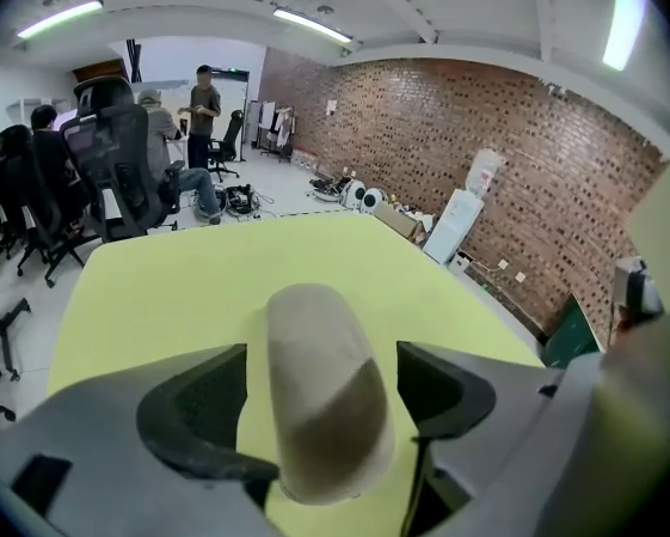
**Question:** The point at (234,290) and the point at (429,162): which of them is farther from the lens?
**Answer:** the point at (429,162)

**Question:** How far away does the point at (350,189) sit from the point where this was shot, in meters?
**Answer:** 2.42 meters

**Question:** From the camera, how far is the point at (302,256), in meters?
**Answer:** 0.27 meters

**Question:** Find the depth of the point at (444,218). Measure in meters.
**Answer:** 1.82 meters

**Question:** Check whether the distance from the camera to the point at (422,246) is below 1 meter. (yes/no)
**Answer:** no

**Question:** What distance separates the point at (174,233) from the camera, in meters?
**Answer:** 0.24 meters

